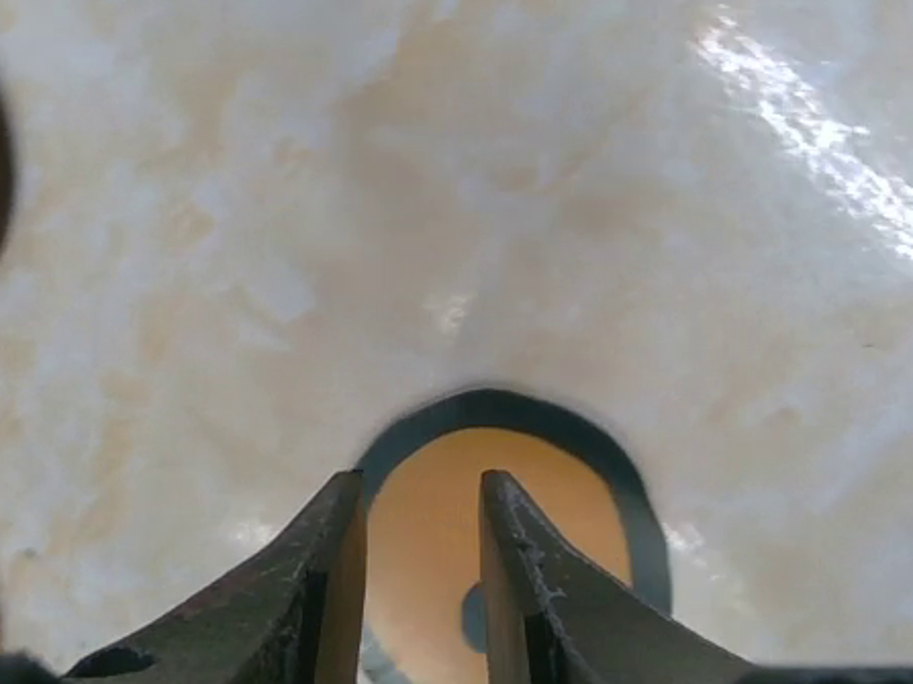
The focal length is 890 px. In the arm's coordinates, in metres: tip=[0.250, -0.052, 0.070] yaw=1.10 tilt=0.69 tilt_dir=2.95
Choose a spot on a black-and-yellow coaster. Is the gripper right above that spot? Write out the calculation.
Black-and-yellow coaster: at (485, 429)
Spot straight below the gripper: (480, 406)
Error right in the picture ≈ 0.002 m
Error up in the picture ≈ -0.006 m
Picture right, in the arm's axes = (cos(yaw), sin(yaw)) = (cos(1.10), sin(1.10)) = (0.454, 0.891)
Picture up, in the arm's axes = (-sin(yaw), cos(yaw)) = (-0.891, 0.454)
Move = error right × picture right + error up × picture up = 0.002 × (0.454, 0.891) + (-0.006) × (-0.891, 0.454) = (0.006, -0.001) m
Target = tip + move = (0.250, -0.052) + (0.006, -0.001) = (0.256, -0.053) m
Length of the move = √(0.006² + (-0.001)²) = 0.006 m
Lined up (within 0.02 m)? 0.006 < 0.02, so yes
